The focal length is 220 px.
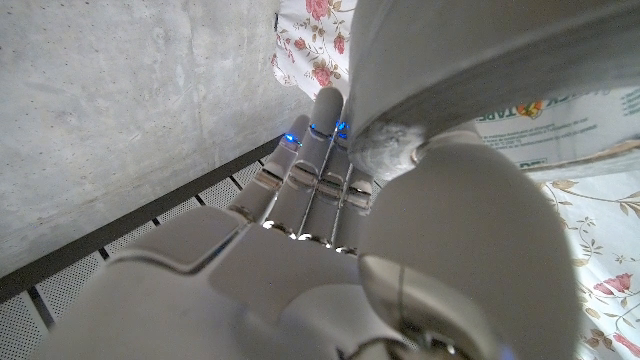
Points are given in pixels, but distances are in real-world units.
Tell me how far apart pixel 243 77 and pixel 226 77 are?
8.3cm

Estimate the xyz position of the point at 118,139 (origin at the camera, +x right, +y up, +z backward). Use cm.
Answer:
(-68.7, 14.9, -74.3)

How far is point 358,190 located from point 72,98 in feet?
2.790

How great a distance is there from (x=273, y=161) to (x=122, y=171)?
1026 millimetres

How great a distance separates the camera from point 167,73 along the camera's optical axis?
71.5 centimetres

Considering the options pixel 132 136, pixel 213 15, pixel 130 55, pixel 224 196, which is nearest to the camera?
pixel 130 55

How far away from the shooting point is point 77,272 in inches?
34.31

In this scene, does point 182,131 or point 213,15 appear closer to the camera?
point 213,15

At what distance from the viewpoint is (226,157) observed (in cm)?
125.3

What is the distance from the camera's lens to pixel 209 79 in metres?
0.840

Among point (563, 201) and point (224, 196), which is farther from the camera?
point (224, 196)

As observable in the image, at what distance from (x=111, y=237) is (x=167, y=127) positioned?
1.727 feet

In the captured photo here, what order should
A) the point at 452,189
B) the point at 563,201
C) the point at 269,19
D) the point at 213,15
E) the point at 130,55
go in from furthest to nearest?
the point at 269,19 → the point at 213,15 → the point at 130,55 → the point at 563,201 → the point at 452,189

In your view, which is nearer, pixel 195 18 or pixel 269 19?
pixel 195 18

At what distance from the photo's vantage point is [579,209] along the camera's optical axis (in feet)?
1.296

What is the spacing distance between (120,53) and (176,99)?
21.0 centimetres

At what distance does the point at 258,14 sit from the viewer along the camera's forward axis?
80.4 cm

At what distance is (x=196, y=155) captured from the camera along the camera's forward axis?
107.0cm

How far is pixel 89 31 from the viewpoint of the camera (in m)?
0.523

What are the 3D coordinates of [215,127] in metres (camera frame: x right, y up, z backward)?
(-0.506, 0.260, -1.036)

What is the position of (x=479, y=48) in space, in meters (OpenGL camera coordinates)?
(0.031, 0.026, -0.044)

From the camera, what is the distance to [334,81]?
2.127 feet

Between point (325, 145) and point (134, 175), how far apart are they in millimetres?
1079
